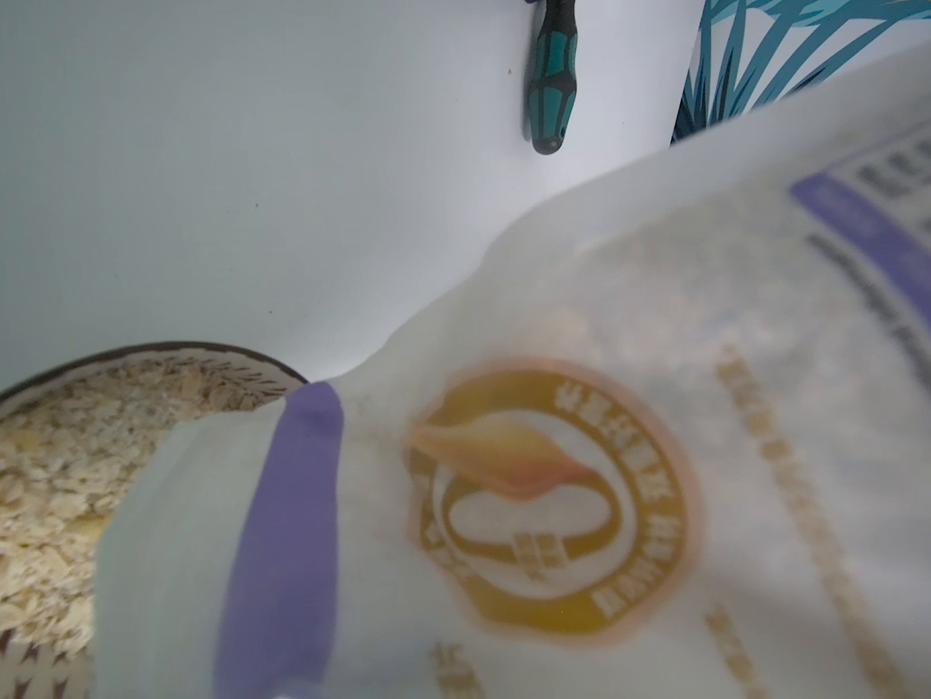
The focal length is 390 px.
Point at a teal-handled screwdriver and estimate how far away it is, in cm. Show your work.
Pixel: (553, 69)
Opposite edges: (533, 73), (575, 79)
Size in the image = sqrt((575 - 533)^2 + (79 - 73)^2) = 42 px
True size: about 2.7 cm
Depth = focal length * true size / size in the image = 390 * 2.7 / 42 = 25.1 cm
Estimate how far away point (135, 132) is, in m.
0.122
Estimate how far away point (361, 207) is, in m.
0.189
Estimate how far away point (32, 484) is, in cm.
9.8
